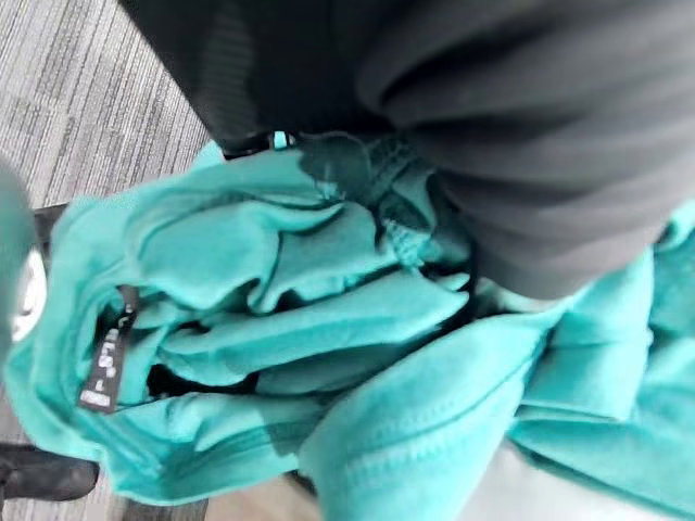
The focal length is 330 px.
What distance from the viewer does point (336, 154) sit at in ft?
0.33

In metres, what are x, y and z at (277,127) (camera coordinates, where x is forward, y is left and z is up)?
(0.099, 0.024, 0.043)

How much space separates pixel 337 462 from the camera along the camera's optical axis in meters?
0.09

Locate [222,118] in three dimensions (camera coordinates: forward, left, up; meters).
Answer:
(0.100, 0.041, 0.046)

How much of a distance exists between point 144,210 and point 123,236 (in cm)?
1.1

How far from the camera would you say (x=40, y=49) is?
58.7 centimetres

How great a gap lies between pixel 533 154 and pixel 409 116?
0.03 metres

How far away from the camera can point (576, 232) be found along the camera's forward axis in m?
0.07

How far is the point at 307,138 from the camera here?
0.10m

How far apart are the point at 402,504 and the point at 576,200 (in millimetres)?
86

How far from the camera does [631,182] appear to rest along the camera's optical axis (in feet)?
0.21

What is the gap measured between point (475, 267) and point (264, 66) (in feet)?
0.25

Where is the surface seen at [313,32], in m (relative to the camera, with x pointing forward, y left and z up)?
(0.070, 0.009, 0.051)

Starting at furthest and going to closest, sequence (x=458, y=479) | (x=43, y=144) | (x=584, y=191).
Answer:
(x=43, y=144) → (x=458, y=479) → (x=584, y=191)

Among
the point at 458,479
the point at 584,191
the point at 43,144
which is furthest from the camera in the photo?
the point at 43,144

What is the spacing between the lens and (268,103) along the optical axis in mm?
93

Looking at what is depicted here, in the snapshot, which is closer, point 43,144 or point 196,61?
point 196,61

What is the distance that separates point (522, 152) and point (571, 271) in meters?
0.04

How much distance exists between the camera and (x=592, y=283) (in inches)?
3.74

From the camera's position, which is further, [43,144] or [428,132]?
[43,144]

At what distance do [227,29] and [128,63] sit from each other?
2.706ft

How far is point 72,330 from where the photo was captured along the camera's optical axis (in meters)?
0.12
